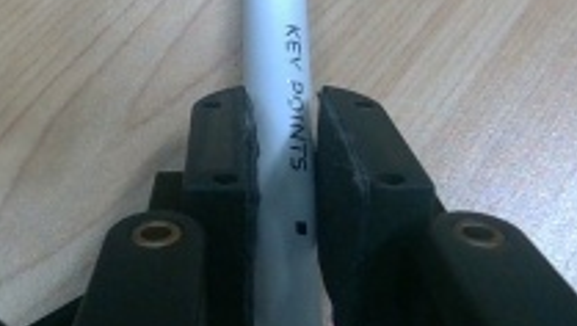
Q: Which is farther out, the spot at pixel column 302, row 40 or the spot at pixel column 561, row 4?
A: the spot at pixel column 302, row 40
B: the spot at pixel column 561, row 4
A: B: the spot at pixel column 561, row 4
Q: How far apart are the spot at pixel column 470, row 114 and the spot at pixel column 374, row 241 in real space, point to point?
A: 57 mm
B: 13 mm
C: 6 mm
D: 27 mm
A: A: 57 mm
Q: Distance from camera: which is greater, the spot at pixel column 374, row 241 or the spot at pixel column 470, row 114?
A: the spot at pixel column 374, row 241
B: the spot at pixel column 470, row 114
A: B: the spot at pixel column 470, row 114
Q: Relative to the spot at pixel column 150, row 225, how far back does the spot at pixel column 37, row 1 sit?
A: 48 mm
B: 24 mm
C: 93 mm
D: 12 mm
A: A: 48 mm
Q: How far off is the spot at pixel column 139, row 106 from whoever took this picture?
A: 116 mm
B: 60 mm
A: A: 116 mm
